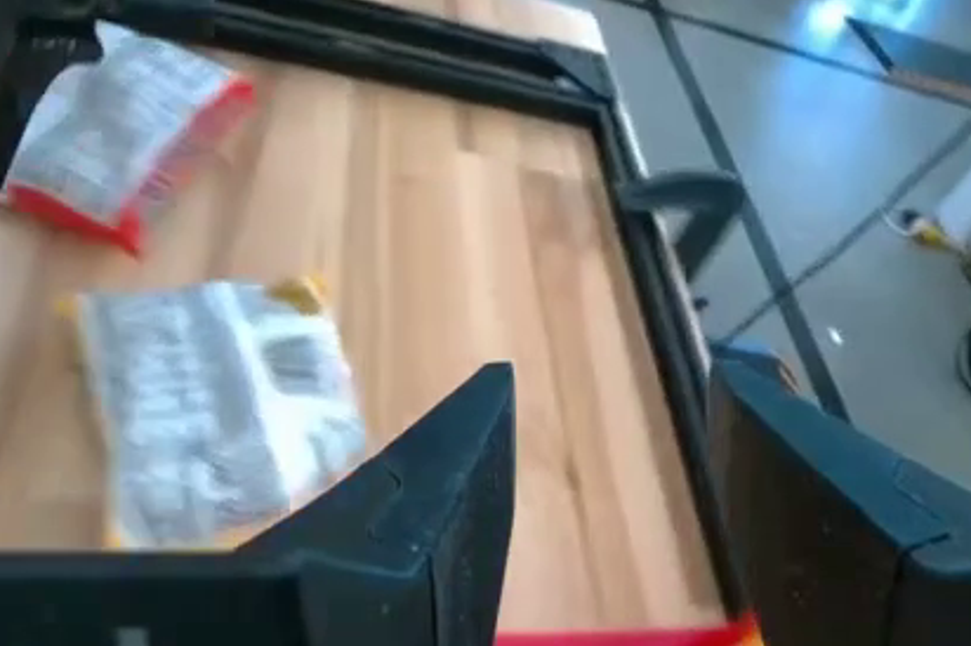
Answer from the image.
Prompt: Lateral shift needed to align the end effector with the red-orange beef-flavor Maruchan packet at pixel (x=137, y=111)? Reply in plain English.
Response: About 210 millimetres left, I think.

Prompt: Determine if the end effector, advanced 190 millimetres along its pointing direction, would still be short of the red-orange beef-flavor Maruchan packet at pixel (x=137, y=111).
Response: yes

